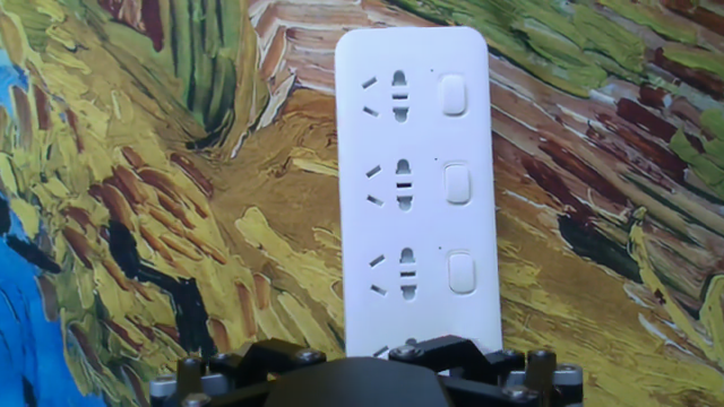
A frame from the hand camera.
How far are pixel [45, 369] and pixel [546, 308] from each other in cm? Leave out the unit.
25.5
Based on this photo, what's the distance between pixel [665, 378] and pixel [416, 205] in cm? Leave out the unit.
16.7
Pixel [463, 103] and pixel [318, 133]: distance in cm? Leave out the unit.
7.5
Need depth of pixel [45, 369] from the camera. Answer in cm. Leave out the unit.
25.2
